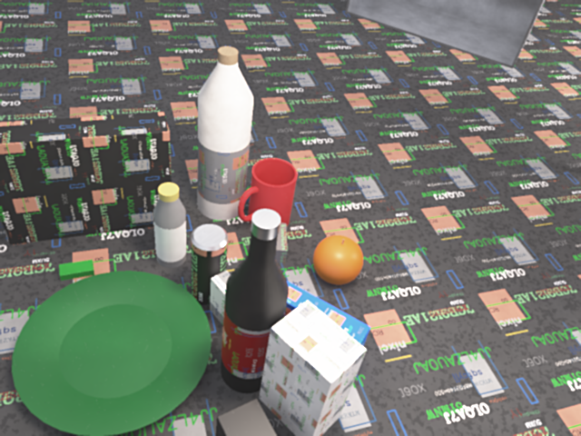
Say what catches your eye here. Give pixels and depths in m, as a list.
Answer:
- box (82, 174): 0.822 m
- mug (268, 193): 0.904 m
- block (76, 270): 0.837 m

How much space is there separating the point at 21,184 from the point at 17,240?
0.390 ft

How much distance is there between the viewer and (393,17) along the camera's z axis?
1749 mm

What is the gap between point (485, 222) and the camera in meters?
1.066

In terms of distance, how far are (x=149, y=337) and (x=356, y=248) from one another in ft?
1.148

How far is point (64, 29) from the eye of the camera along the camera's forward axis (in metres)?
1.427

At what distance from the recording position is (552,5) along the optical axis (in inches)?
80.55

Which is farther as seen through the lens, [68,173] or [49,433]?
[68,173]

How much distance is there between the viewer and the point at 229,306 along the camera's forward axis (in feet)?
2.061

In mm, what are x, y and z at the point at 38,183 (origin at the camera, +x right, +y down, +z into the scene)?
(-383, -53, 808)

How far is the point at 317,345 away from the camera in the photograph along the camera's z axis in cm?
60.9

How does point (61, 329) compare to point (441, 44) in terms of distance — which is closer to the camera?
point (61, 329)

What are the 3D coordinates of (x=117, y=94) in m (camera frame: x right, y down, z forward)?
(-0.401, -0.285, 1.232)

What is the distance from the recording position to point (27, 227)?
860 millimetres

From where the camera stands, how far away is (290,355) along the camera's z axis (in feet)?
2.019

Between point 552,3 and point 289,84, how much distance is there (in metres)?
1.339

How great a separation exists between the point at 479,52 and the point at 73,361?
144.7 cm

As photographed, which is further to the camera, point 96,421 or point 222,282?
point 222,282
